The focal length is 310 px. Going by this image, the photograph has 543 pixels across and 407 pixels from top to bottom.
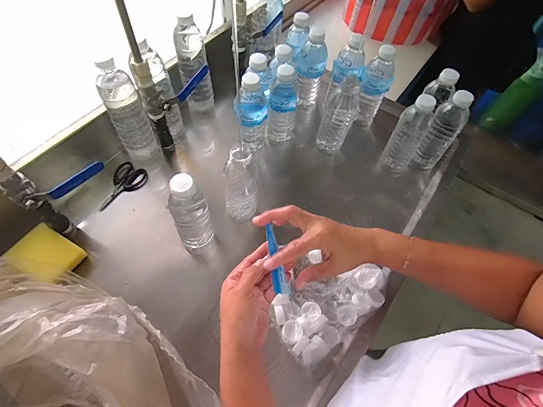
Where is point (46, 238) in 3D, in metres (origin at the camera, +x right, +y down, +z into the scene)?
(-0.368, 0.058, 0.514)

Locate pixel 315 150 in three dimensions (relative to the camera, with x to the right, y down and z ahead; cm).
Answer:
(9.9, -11.8, 69.8)

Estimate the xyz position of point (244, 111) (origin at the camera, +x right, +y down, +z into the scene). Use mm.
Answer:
(-49, -172, 587)

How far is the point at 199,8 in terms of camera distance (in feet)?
2.705

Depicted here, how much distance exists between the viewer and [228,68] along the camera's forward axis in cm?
83.0

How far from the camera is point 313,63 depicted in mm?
677

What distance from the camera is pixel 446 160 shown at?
2.269ft

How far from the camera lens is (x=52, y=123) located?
605mm

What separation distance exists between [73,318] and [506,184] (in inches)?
86.39

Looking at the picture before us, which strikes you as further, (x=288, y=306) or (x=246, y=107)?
(x=246, y=107)

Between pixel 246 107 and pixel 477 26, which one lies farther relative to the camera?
pixel 477 26

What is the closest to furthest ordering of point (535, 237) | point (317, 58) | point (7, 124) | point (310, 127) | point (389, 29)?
point (7, 124) < point (317, 58) < point (310, 127) < point (389, 29) < point (535, 237)

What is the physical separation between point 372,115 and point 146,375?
0.667 metres

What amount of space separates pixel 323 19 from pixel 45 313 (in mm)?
1104

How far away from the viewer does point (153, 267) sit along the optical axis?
21.27 inches

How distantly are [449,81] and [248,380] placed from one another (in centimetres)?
59.5

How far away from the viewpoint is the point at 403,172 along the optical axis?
67.4 cm

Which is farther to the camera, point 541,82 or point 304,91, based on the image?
point 541,82

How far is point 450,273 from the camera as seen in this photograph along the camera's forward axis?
393mm

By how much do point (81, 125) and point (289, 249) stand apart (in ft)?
1.489

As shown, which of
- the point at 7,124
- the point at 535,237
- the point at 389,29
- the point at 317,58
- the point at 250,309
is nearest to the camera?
the point at 250,309

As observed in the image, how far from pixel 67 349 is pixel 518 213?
206.8cm

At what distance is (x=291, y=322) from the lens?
0.486m
